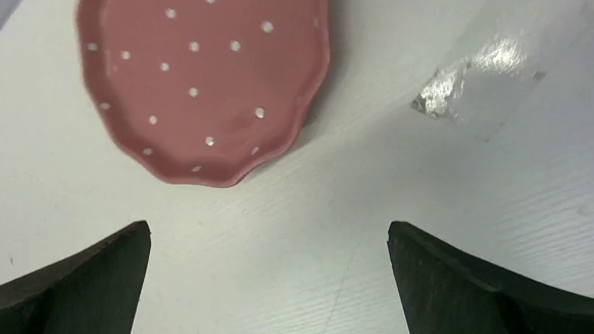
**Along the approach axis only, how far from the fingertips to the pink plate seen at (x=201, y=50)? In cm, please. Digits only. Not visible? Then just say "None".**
15.4

